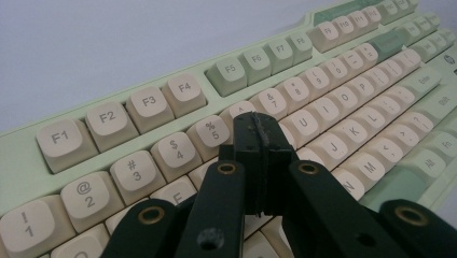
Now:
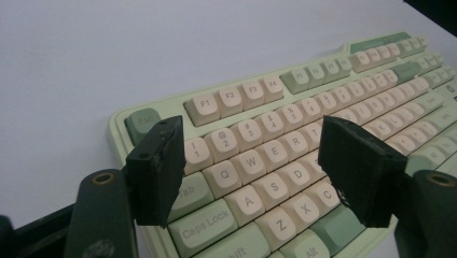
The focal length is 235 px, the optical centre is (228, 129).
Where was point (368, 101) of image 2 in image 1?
[335, 93]
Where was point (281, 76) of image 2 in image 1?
[206, 72]
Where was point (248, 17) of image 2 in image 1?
out of view
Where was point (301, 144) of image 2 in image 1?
hidden
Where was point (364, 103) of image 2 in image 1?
[330, 97]
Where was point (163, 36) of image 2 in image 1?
[60, 28]
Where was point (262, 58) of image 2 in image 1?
[200, 44]
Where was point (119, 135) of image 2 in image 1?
out of view
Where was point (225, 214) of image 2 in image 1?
out of view
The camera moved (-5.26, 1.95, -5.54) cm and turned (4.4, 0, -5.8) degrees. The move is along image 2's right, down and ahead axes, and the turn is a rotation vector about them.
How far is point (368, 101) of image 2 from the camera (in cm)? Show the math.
Match in image 1: (335, 93)
Lens distortion: small
Corrected for the turn = (335, 93) rotated by (-4.4, 0, 5.8) degrees = (336, 122)
Disparity in x = 336 - 368 = -32 px
Pixels from centre = 336 - 228 = 108 px
Depth = (focal length * move right - pixels from centre * move ahead) / disparity = (235 * (-5.26) - 108 * (-5.54)) / (-32) = (-1236.1 - (-598.32)) / (-32) = -637.78 / (-32) = 19.9 cm
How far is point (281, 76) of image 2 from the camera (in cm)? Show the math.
Match in image 1: (206, 72)
Lens distortion: small
Corrected for the turn = (206, 72) rotated by (-4.4, 0, 5.8) degrees = (211, 89)
Disparity in x = 211 - 281 = -70 px
Pixels from centre = 211 - 228 = -17 px
Depth = (focal length * move right - pixels from centre * move ahead) / disparity = (235 * (-5.26) - (-17) * (-5.54)) / (-70) = (-1236.1 - 94.18) / (-70) = -1330.28 / (-70) = 19.0 cm
